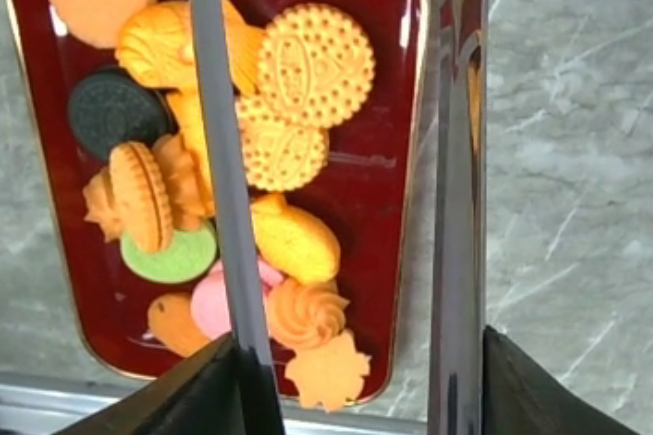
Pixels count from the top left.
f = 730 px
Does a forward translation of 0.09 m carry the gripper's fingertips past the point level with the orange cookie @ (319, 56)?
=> No
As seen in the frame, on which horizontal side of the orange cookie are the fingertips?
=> right
